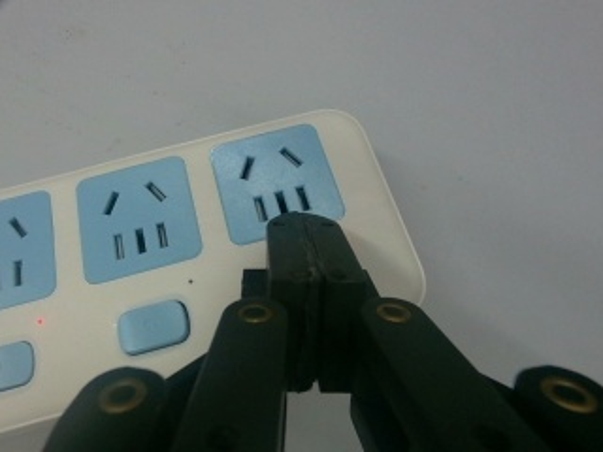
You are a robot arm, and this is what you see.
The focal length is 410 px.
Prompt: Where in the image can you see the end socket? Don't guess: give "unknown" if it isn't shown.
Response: (276, 179)

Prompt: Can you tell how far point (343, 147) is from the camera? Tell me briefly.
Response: Somewhere near 12.7 cm.

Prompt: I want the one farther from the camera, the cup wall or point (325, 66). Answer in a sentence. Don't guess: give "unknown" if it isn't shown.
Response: unknown

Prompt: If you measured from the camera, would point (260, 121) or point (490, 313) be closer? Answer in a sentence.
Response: That's point (490, 313).

